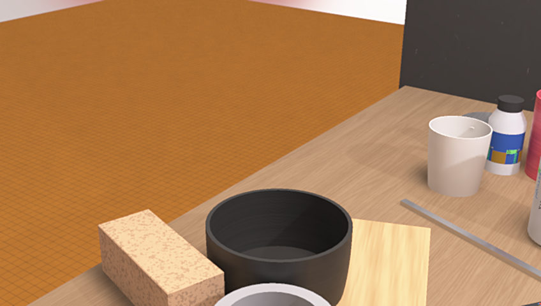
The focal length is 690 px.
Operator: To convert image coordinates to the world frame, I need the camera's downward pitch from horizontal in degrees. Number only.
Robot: 24
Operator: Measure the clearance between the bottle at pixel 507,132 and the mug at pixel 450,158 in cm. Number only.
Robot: 0.7
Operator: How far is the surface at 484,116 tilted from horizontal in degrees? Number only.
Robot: 0
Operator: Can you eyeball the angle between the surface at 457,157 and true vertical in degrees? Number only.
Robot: 4
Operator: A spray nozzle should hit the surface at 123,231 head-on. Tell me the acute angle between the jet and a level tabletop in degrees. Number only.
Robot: 90
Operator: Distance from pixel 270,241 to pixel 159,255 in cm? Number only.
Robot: 13.9
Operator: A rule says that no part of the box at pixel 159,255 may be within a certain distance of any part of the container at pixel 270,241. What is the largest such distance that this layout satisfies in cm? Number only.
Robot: 0.5
